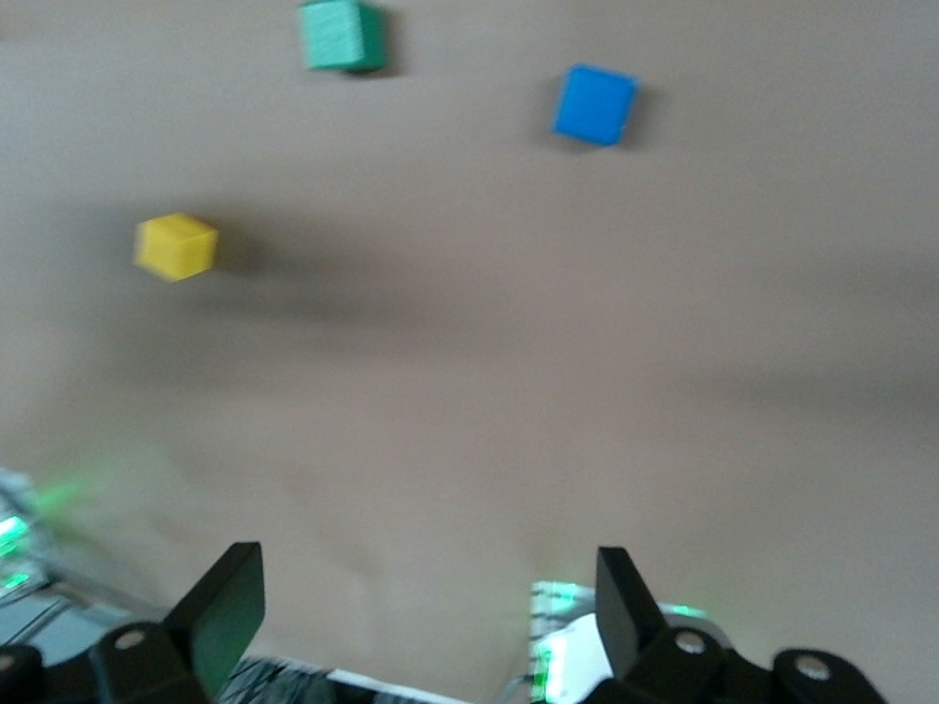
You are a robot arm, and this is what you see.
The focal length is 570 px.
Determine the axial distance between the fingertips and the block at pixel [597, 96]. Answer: approx. 29.2cm
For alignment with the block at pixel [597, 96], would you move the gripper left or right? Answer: right
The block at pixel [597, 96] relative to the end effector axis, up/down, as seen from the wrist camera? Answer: up by 22.4cm
